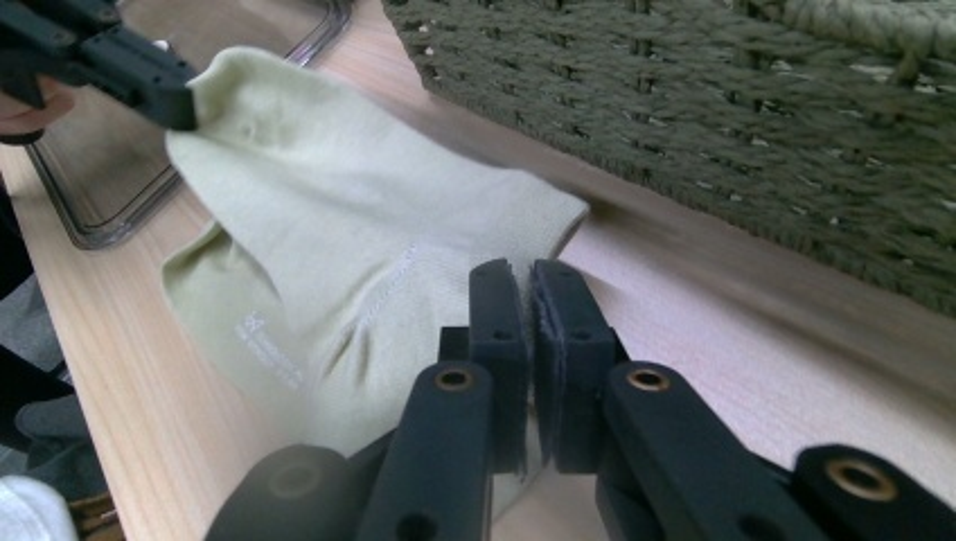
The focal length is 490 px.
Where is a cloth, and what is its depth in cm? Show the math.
Pixel: (316, 287)
Edge pixels: (263, 409), (400, 124)
Size in pixels = √((400 - 263)² + (409 - 124)²) = 316 px
True size ≈ 11.8 cm
Depth = focal length × true size / size in pixels = 490 × 11.8 / 316 = 18.3 cm
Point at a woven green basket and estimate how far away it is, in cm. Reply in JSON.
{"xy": [760, 107], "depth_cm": 10.9}
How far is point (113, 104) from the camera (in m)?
0.34
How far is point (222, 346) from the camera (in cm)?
19.1
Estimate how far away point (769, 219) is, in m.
0.13
